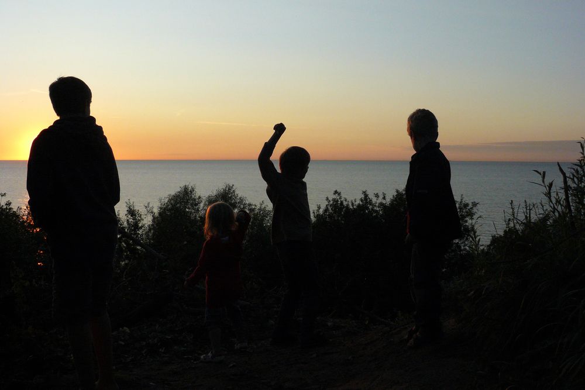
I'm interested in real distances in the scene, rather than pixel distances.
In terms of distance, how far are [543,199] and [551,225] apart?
0.68m

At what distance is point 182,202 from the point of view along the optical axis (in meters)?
29.8

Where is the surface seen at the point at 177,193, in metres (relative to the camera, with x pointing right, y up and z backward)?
(-7.01, 0.07, -33.81)

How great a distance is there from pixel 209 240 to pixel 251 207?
24.6 metres

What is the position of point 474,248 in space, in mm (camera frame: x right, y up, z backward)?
(1619, -475, -4941)

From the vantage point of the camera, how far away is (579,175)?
4320 millimetres

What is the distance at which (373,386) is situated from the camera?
4.15m

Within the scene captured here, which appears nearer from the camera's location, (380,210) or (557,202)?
(557,202)

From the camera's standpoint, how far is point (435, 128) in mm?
4773

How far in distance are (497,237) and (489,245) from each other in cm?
14

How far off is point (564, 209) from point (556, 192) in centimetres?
19

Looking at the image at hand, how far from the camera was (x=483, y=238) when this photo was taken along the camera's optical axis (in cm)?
1644

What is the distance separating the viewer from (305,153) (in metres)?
5.48

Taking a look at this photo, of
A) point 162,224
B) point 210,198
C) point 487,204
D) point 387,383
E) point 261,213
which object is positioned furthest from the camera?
point 487,204

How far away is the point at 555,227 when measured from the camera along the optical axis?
450cm

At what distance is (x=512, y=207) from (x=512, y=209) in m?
0.08

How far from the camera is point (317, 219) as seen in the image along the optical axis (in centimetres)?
1198

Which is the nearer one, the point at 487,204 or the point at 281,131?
the point at 281,131

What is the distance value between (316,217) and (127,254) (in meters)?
4.92

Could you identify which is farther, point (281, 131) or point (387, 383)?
point (281, 131)

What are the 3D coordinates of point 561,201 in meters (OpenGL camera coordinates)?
(2.17, -0.05, -4.47)

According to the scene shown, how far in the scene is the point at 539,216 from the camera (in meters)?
4.86

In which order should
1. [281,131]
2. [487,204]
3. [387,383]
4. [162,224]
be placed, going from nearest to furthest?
1. [387,383]
2. [281,131]
3. [162,224]
4. [487,204]
